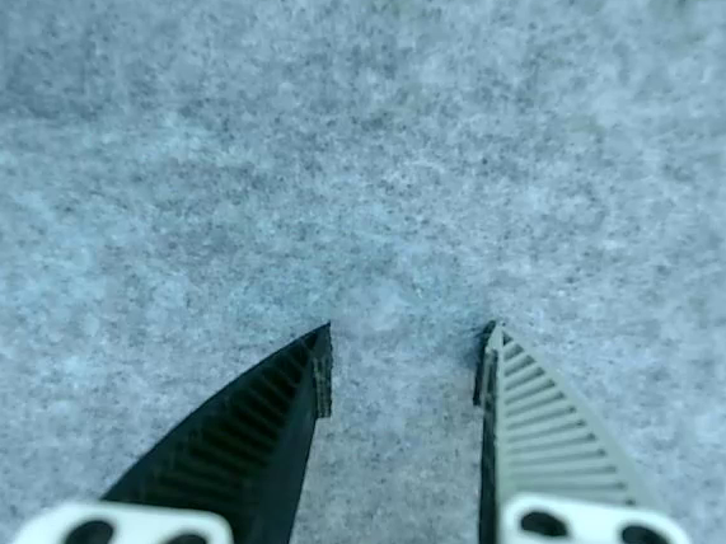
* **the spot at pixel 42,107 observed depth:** 0.136 m
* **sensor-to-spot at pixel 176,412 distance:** 0.156 m
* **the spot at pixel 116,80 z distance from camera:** 0.134 m
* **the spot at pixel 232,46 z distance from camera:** 0.132 m
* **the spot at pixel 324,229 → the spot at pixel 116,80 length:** 0.059 m
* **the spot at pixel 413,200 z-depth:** 0.142 m
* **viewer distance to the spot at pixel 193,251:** 0.145 m
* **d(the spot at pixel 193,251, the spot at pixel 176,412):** 0.045 m
